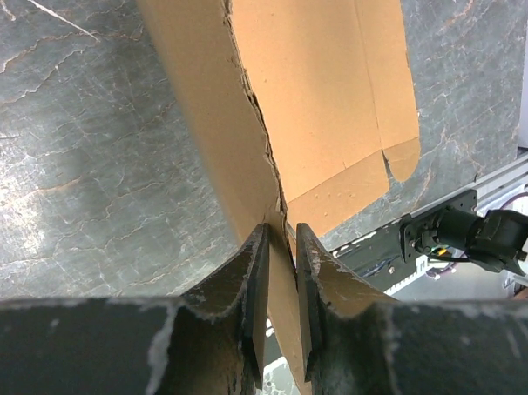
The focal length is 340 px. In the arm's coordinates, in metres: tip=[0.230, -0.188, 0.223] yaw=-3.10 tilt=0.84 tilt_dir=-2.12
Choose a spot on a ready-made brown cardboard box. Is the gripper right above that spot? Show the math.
Ready-made brown cardboard box: pixel (287, 68)
Going straight down, the gripper lands at: (165, 167)
Gap right in the image ~ 0.136 m
Gap up in the image ~ 0.097 m
Image right, in the arm's axes = (cos(yaw), sin(yaw)) = (cos(-3.10), sin(-3.10)) = (-0.999, -0.042)
Image up, in the arm's axes = (-sin(yaw), cos(yaw)) = (0.042, -0.999)
Move = gap right * image right + gap up * image up = 0.136 * (-0.999, -0.042) + 0.097 * (0.042, -0.999) = (-0.132, -0.103) m
New position = tip + move = (0.230, -0.188) + (-0.132, -0.103) = (0.098, -0.291) m
Distance to move = sqrt((-0.132)**2 + (-0.103)**2) = 0.167 m
Lined up (within 0.02 m)? 0.167 >= 0.02, so no
